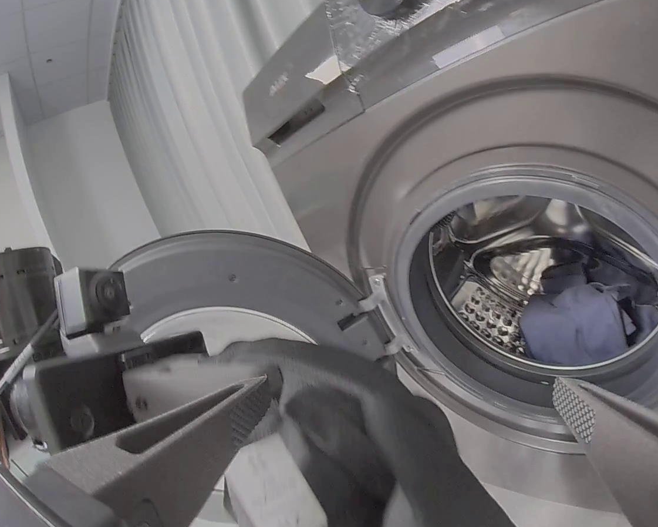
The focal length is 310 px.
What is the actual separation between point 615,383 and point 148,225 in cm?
425.8

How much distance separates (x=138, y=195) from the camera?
11.623 ft

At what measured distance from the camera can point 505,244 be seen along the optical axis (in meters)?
0.55

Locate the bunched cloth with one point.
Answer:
[394,482]

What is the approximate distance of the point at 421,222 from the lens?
29.1 cm

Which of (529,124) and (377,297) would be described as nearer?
(529,124)

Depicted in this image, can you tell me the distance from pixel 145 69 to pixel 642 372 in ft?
9.94

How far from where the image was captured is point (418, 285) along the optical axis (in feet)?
1.23

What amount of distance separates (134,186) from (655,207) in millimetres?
4393

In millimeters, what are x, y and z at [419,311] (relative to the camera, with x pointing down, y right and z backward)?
(64, 115, -382)

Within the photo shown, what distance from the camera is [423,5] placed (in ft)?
0.54

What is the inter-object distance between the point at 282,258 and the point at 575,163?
310 millimetres

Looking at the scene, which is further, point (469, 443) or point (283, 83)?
point (469, 443)

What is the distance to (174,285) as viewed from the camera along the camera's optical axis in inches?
13.59

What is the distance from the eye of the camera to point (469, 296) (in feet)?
1.99

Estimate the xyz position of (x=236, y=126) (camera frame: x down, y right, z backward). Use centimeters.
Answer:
(-62.4, -45.8, -135.8)

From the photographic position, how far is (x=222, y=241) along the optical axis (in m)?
0.35

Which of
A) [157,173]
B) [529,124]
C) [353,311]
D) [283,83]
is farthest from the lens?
[157,173]
